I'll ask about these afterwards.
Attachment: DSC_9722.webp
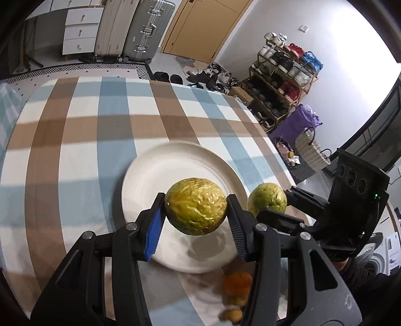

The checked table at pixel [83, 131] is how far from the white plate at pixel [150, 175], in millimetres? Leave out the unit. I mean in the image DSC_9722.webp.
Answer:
147
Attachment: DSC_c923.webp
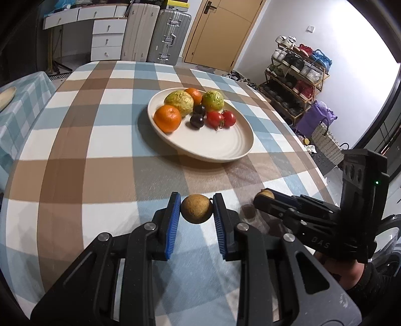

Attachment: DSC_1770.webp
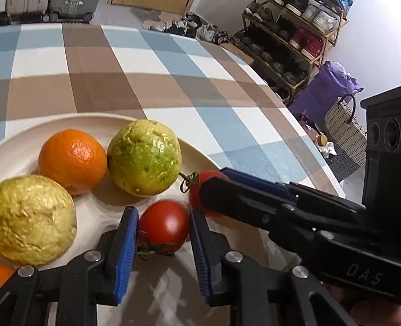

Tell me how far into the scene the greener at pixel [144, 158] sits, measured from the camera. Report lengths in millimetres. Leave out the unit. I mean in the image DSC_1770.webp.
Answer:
118
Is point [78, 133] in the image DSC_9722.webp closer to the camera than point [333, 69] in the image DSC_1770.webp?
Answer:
Yes
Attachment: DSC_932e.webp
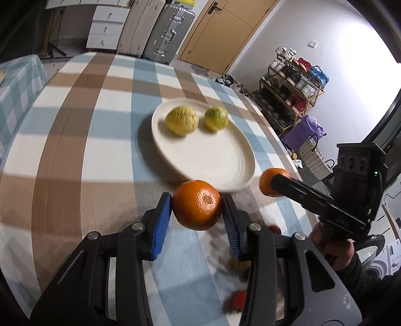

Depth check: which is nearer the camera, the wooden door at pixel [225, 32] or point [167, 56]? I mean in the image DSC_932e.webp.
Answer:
point [167, 56]
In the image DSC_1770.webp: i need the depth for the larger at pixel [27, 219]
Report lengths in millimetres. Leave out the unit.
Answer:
68
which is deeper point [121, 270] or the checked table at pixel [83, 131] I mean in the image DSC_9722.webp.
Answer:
checked table at pixel [83, 131]
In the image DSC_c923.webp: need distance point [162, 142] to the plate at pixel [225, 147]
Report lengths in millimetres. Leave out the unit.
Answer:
107
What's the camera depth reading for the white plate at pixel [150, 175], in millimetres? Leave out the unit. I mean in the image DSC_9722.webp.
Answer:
216
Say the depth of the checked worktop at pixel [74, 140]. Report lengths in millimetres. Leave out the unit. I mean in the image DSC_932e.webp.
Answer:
159
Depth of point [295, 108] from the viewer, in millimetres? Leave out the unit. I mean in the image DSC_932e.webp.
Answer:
1312
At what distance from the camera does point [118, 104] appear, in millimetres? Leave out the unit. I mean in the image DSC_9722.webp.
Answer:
280
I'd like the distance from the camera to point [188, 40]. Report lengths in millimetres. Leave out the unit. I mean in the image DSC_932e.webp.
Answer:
1754
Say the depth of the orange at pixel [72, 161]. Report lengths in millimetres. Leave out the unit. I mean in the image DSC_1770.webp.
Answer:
103
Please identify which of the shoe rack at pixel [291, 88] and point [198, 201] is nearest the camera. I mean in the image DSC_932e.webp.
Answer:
point [198, 201]
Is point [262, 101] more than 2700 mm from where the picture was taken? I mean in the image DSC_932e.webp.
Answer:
No
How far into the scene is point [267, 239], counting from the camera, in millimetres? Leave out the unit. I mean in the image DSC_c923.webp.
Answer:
70
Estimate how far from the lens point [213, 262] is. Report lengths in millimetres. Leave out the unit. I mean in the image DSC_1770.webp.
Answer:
81
